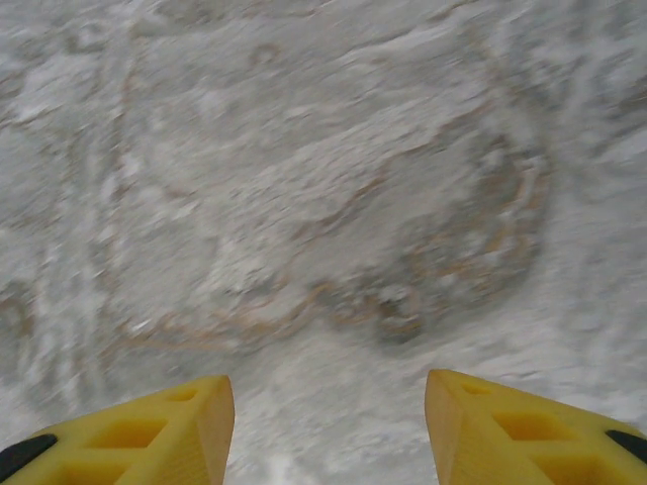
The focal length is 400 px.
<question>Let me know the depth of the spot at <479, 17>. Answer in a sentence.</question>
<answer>In this image, the depth of the spot at <479, 17> is roughly 0.181 m.</answer>
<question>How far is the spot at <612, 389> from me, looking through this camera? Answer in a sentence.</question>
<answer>From the viewpoint of this photo, the spot at <612, 389> is 0.151 m away.</answer>
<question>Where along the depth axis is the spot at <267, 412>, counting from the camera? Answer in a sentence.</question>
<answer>The spot at <267, 412> is at a depth of 0.171 m.</answer>
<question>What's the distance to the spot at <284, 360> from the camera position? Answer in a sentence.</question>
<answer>The distance between the lens and the spot at <284, 360> is 0.173 m.</answer>
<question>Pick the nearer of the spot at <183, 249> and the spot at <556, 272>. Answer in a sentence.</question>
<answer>In the comparison between the spot at <183, 249> and the spot at <556, 272>, the closer to the camera is the spot at <556, 272>.</answer>
